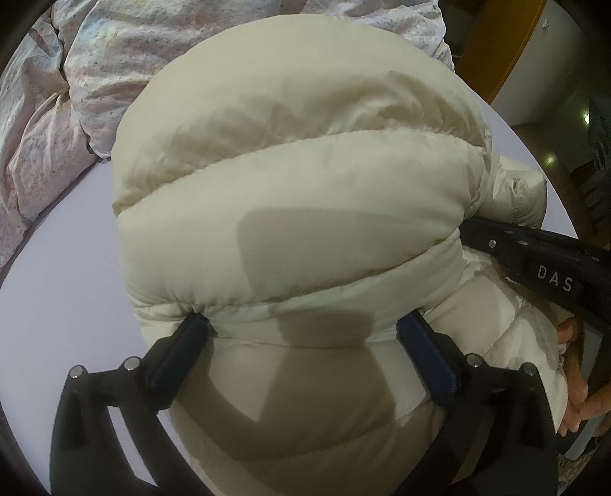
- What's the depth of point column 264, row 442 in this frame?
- about 3.1 inches
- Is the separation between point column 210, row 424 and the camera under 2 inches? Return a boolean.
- false
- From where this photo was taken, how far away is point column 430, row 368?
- about 2.8 inches
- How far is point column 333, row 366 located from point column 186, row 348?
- about 2.5 inches
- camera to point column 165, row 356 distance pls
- about 2.7 inches
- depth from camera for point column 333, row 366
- about 3.8 inches
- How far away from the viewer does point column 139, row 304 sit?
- about 3.7 inches
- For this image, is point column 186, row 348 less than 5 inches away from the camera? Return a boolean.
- true
